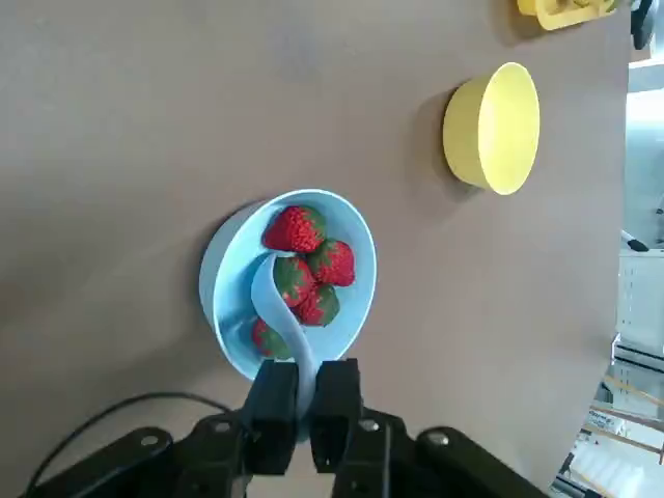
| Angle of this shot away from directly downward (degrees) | 42 |
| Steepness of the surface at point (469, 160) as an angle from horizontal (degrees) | 75 |
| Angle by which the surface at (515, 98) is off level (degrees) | 72 |
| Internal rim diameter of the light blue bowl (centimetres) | 11.0 |
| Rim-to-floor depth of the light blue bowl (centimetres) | 4.1 |
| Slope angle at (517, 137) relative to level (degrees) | 71 |
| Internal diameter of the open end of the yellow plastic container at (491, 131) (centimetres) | 11.1 |
